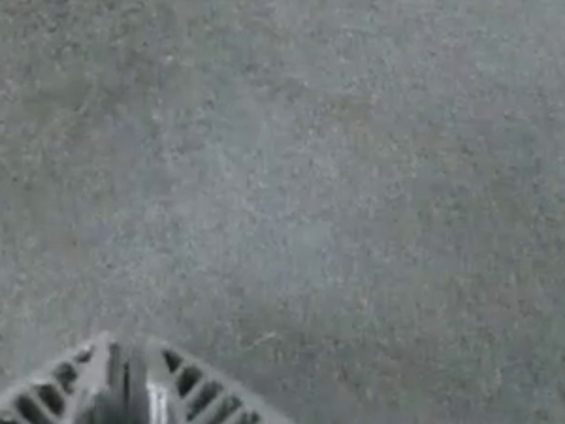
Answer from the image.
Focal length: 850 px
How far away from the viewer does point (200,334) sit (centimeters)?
16.9 cm
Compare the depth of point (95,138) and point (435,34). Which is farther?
point (435,34)
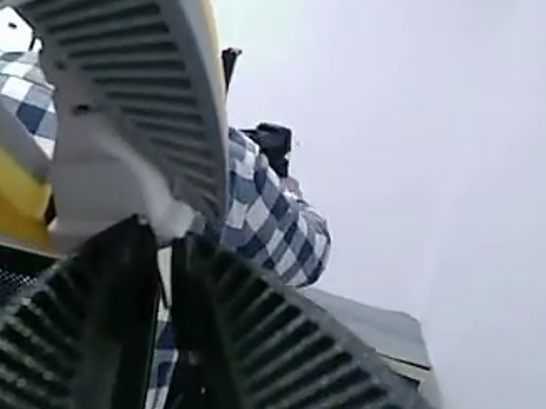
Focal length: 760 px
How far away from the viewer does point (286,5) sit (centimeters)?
181.4 cm
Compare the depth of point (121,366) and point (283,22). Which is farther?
point (283,22)
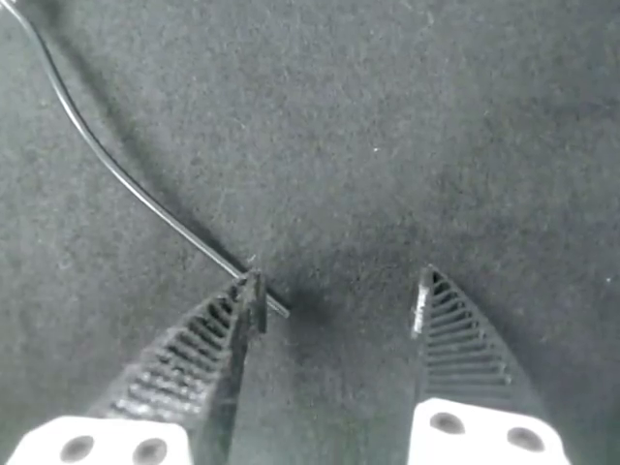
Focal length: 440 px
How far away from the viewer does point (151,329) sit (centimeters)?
13.7 cm
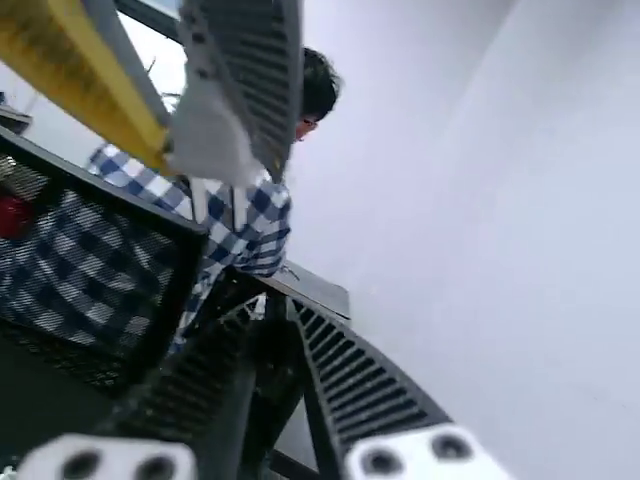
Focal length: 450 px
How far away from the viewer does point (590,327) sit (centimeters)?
86.1 cm
